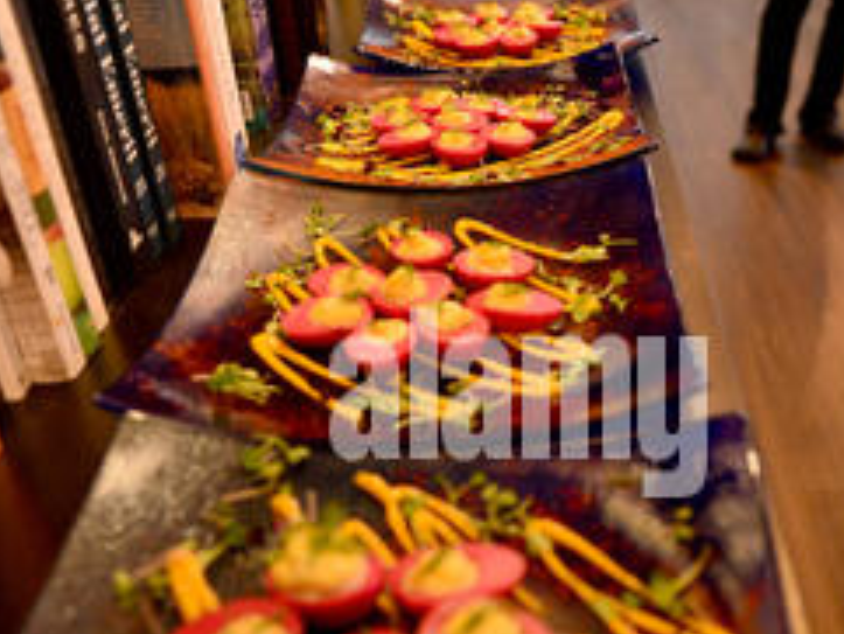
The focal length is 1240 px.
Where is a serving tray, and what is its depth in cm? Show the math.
Position in the image: (425, 169)
Opposite edges: (246, 155), (635, 113)
Apparent size = √((635 - 246)² + (155 - 113)²) = 391 px
Physical size ≈ 33.8 cm
Distance from the camera = focal length · physical size / apparent size = 1240 · 33.8 / 391 = 107.2 cm
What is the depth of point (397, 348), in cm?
76.9
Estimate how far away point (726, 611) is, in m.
0.594
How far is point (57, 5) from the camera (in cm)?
64.8
